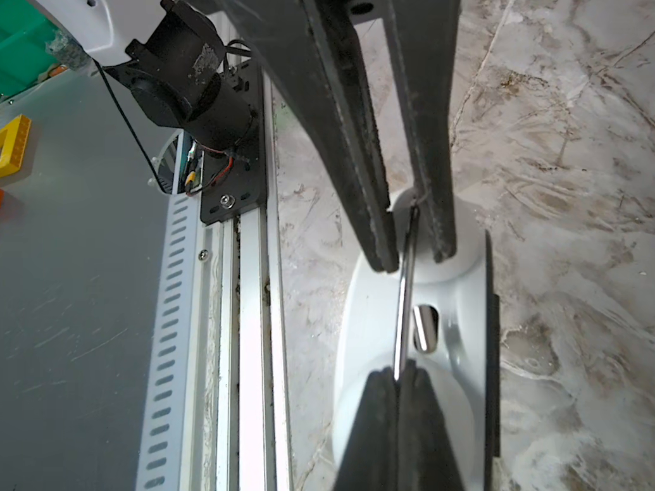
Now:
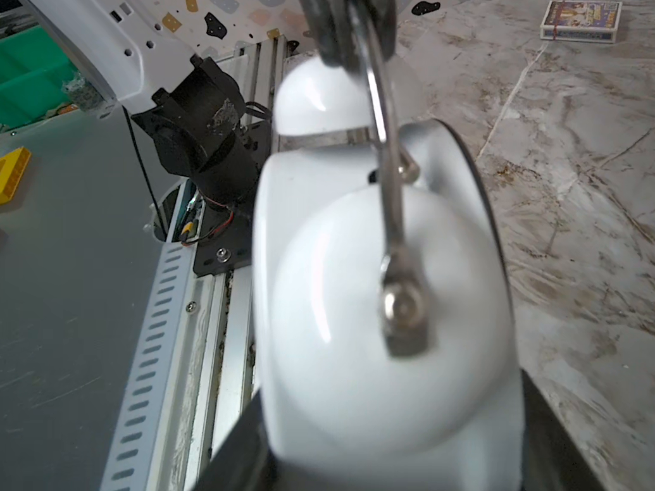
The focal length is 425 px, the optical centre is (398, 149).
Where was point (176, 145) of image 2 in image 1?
[156, 97]
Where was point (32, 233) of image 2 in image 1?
[45, 199]
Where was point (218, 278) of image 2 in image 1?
[226, 224]
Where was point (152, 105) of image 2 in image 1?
[126, 58]
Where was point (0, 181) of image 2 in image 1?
[6, 151]
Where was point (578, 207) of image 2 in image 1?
[589, 112]
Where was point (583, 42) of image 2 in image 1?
out of view
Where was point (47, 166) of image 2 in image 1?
[49, 131]
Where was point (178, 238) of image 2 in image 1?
[183, 189]
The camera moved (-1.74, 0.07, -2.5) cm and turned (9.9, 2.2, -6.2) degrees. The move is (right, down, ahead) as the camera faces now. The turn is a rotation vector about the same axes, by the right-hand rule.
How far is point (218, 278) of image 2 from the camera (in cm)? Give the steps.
Match in image 1: (226, 224)
Lens distortion: small, but non-square pixels can throw off triangulation
Depth by eye ≈ 42.1 cm
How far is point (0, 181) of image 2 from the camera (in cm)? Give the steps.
Match in image 1: (6, 151)
Lens distortion: small
Without the rotation = (6, 151) rotated by (-9.9, -2.2, 6.2) degrees = (-30, 181)
Parallax in x = -30 − 0 = -30 px
Pixels from centre = -30 − 398 = -428 px
Depth = (focal length × move right − pixels from centre × move ahead) ÷ parallax = (425 × (-1.74) − (-428) × (-2.5)) ÷ (-30) = (-739.5 − 1070) ÷ (-30) = -1809.5 ÷ (-30) = 60.3 cm
